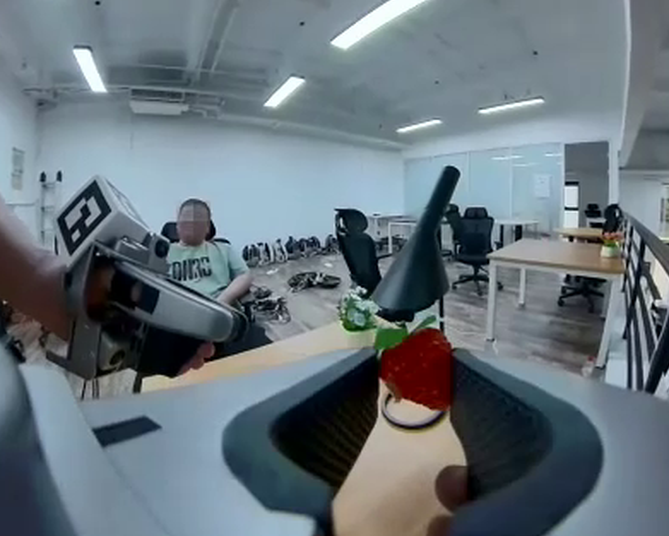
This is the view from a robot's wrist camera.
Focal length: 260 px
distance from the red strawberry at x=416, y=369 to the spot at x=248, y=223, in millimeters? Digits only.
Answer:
5614
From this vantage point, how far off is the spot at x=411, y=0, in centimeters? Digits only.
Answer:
129.5
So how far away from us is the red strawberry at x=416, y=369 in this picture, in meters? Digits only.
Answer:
0.099
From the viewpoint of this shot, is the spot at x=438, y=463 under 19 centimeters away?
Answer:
no
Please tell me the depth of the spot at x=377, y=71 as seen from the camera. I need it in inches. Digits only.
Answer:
153.3
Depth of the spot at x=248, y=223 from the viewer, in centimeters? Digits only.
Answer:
534.4
